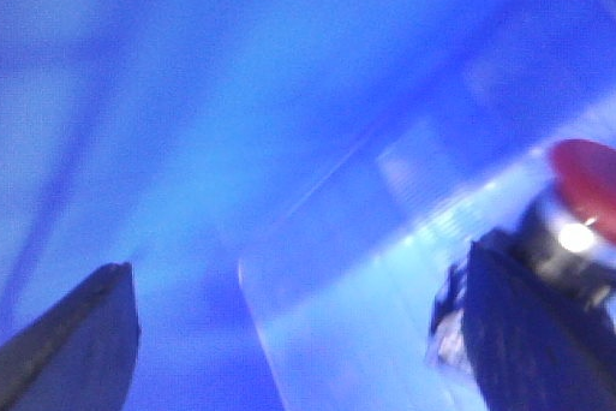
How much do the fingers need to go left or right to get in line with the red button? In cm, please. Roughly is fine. 8 right
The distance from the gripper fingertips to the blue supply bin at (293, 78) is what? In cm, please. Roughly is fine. 8
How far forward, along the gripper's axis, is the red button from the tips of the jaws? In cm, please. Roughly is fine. 4
